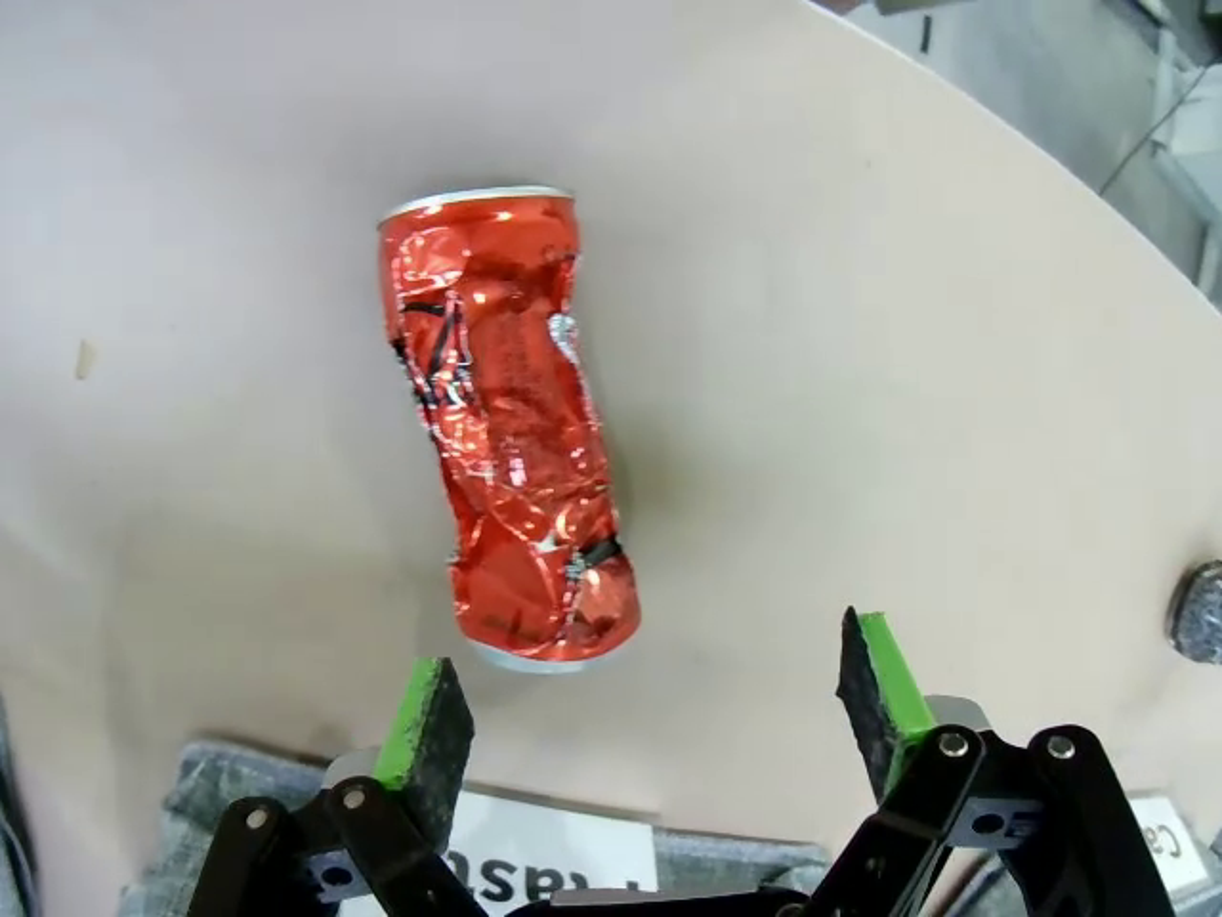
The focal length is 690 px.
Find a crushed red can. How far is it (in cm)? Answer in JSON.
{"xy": [478, 262], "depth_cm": 14.5}
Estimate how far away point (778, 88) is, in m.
0.191
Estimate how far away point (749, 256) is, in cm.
20.2
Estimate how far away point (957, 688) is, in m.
0.259
